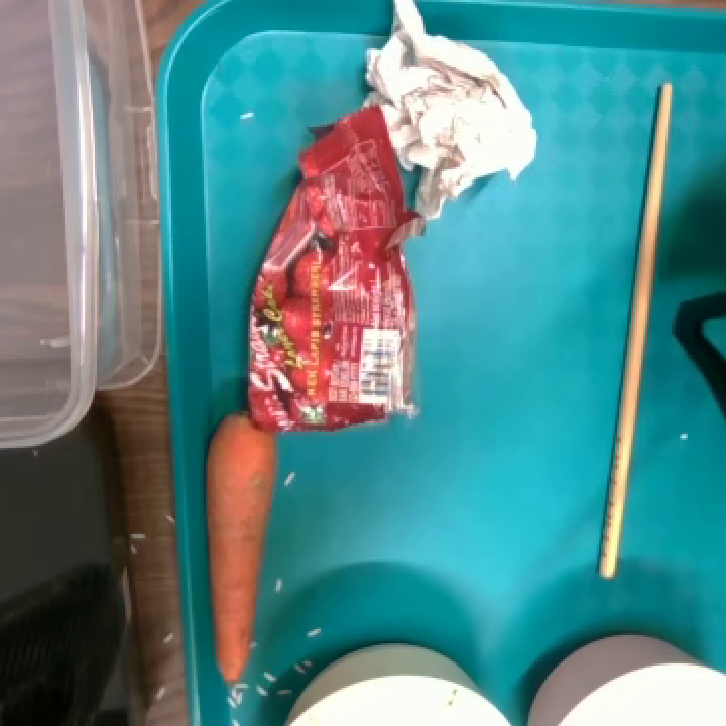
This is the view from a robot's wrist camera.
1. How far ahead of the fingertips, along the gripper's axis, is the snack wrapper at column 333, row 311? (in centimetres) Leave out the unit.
19.1
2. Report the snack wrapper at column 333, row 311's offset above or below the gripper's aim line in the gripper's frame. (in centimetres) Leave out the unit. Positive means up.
-3.1
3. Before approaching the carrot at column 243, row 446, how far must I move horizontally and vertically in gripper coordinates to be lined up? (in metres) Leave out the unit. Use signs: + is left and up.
0.081, -0.081
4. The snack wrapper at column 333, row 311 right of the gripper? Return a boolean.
false
